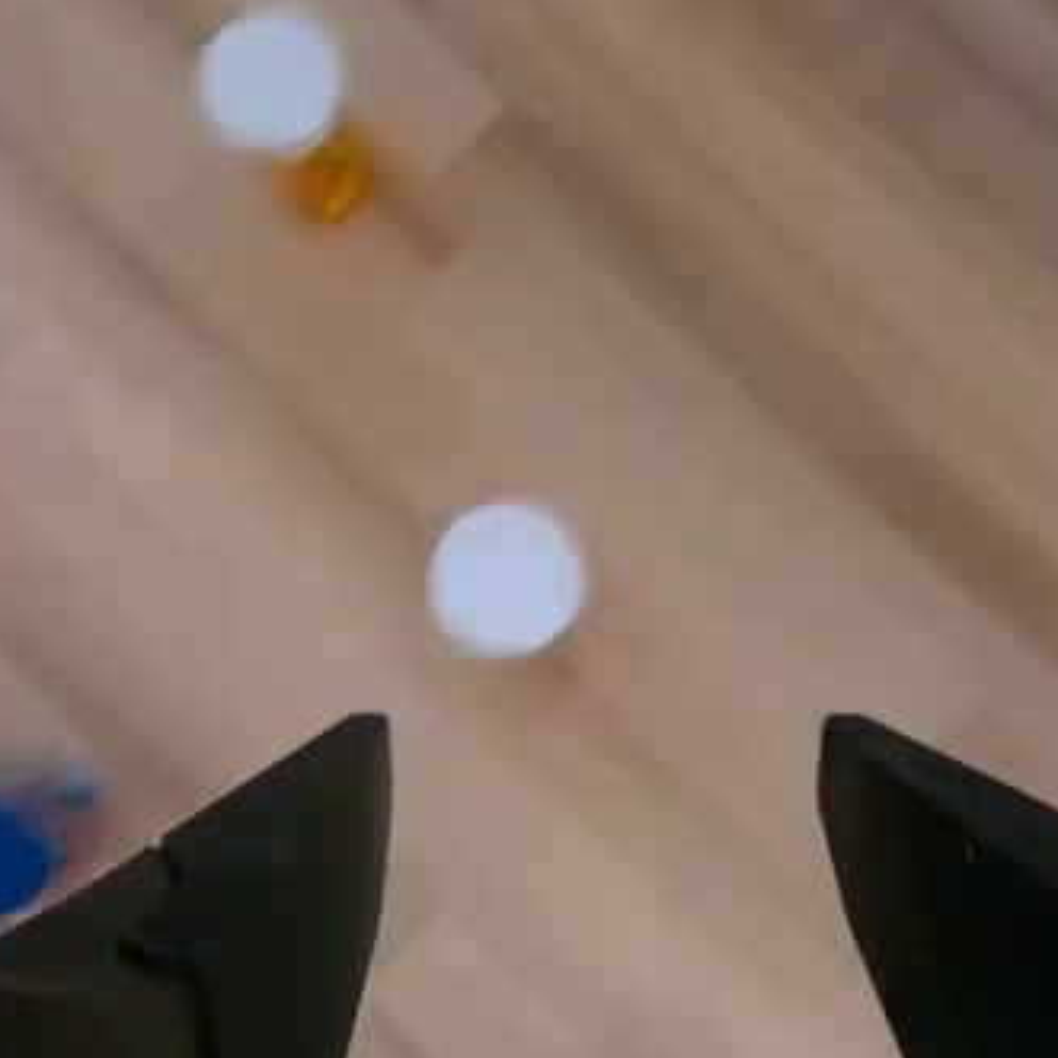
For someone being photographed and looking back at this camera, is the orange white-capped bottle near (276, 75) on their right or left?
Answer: Right.
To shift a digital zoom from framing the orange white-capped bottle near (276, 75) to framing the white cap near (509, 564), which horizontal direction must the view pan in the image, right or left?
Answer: Right.
